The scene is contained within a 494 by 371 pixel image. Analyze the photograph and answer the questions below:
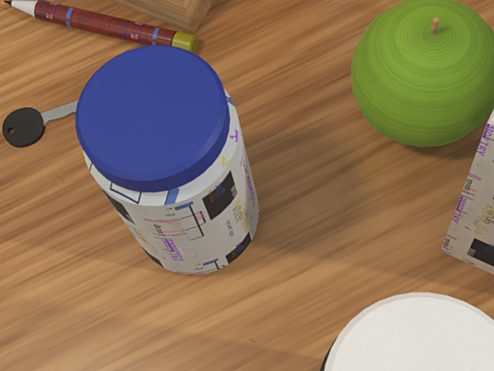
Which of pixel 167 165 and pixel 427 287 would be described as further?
pixel 427 287

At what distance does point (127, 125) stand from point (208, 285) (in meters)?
0.118

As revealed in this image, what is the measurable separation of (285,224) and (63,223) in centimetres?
11.3

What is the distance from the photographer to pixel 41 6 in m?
0.448

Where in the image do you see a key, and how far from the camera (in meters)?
(32, 124), 0.427 meters

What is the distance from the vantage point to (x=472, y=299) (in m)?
0.368

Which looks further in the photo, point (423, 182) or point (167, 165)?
point (423, 182)

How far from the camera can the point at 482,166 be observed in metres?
0.287

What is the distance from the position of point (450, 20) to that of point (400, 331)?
18.1cm

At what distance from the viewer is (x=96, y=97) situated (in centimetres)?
29.9

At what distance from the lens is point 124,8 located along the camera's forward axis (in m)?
0.455

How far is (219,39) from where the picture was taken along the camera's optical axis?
0.440 m

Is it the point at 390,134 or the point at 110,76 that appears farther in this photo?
the point at 390,134

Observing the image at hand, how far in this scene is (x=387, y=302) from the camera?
0.226 metres

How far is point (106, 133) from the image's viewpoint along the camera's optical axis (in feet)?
0.959

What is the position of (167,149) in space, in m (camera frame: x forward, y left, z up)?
(0.287, 0.029, 0.013)

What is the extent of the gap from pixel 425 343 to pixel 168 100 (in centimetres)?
13.2

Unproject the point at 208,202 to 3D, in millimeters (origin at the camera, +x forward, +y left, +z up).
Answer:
(312, 15, -7)
